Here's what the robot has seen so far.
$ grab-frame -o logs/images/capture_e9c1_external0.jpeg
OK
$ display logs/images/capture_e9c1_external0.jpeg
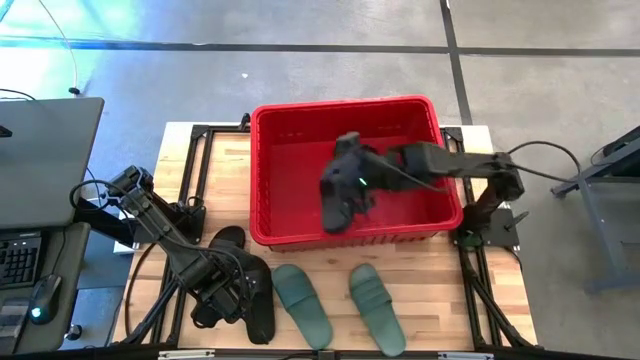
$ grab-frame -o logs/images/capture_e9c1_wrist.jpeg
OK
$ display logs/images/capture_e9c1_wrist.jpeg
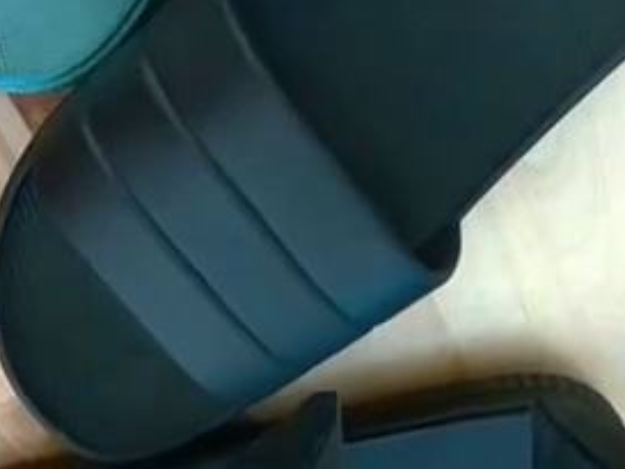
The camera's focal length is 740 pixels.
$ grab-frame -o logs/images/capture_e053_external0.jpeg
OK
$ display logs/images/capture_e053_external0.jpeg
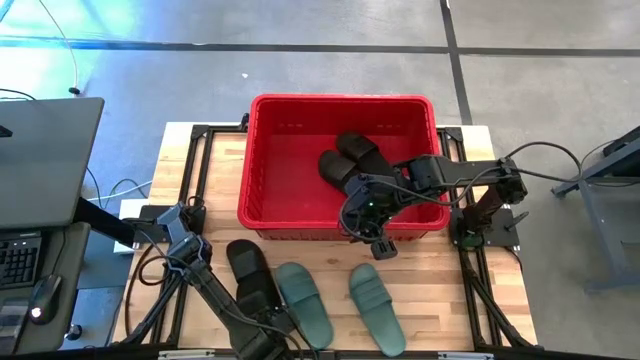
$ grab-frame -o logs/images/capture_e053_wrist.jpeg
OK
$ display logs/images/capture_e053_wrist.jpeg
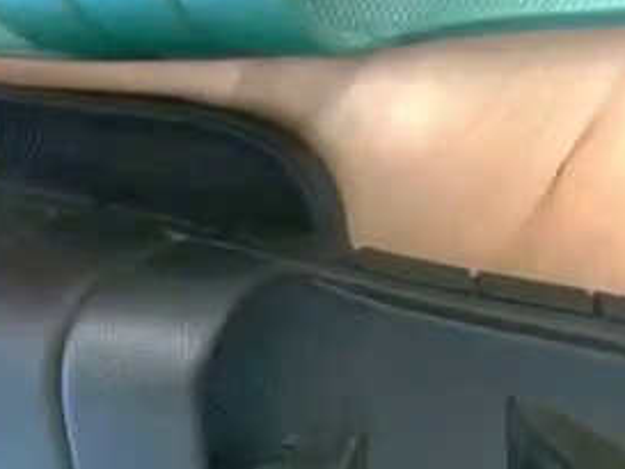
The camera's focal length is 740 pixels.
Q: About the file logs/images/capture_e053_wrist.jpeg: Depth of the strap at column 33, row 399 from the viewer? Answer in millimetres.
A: 132
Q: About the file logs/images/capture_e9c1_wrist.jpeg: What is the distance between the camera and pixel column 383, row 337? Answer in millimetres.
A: 255
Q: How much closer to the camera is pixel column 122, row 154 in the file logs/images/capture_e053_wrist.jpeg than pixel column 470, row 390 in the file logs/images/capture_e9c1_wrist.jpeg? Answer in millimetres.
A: 69
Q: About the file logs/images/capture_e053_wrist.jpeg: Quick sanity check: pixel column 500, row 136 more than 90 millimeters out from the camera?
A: yes
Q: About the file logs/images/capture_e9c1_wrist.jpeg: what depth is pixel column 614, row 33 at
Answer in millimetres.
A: 194
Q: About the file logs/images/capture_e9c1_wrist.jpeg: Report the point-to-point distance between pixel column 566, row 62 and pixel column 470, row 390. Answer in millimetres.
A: 114
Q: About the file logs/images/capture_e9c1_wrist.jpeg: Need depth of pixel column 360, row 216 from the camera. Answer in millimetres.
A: 187
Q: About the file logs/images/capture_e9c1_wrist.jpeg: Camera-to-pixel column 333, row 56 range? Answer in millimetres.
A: 196
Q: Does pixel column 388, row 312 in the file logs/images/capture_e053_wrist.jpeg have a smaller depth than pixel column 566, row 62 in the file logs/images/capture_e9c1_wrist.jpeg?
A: yes
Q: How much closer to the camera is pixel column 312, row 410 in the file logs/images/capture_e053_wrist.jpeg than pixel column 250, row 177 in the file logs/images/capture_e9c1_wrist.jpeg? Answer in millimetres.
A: 42
